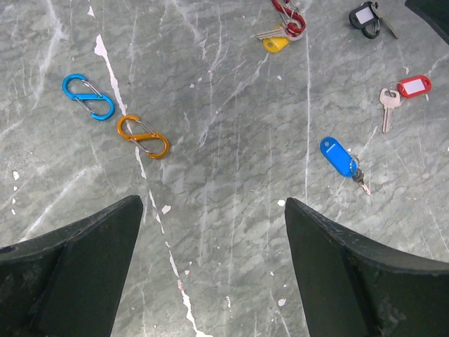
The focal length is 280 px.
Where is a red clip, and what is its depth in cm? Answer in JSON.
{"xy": [293, 14], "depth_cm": 29.4}
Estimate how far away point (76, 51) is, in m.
0.25
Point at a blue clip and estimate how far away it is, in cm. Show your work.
Location: (80, 97)
Endpoints: (66, 77), (111, 116)
Apparent span = √((111 - 66)² + (116 - 77)²) = 60 px
Actual span ≈ 5.3 cm
Distance from the camera = focal length × actual span / apparent span = 280 × 5.3 / 60 = 24.7 cm
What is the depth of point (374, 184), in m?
0.30
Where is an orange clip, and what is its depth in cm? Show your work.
Location: (151, 135)
Endpoints: (120, 120), (166, 153)
Apparent span = √((166 - 120)² + (153 - 120)²) = 57 px
Actual span ≈ 5.1 cm
Distance from the camera = focal length × actual span / apparent span = 280 × 5.1 / 57 = 25.1 cm
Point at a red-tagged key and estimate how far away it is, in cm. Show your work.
Location: (417, 86)
Endpoints: (412, 77), (417, 95)
Apparent span = √((417 - 412)² + (95 - 77)²) = 19 px
Actual span ≈ 2.3 cm
Distance from the camera = focal length × actual span / apparent span = 280 × 2.3 / 19 = 33.9 cm
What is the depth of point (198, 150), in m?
0.26
